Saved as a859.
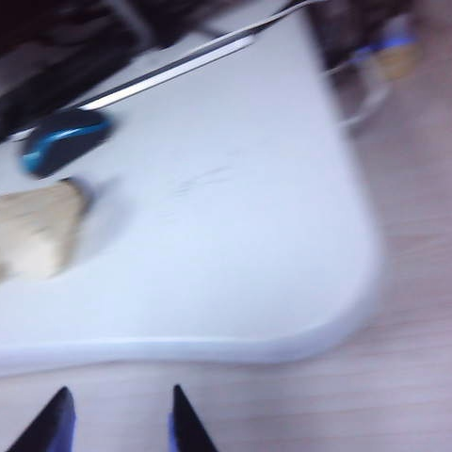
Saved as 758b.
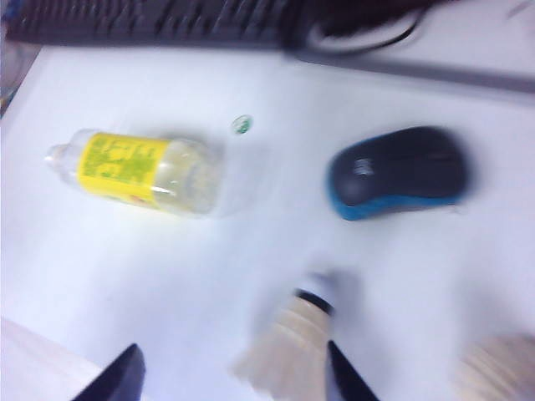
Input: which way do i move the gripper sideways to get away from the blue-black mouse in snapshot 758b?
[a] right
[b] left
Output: b
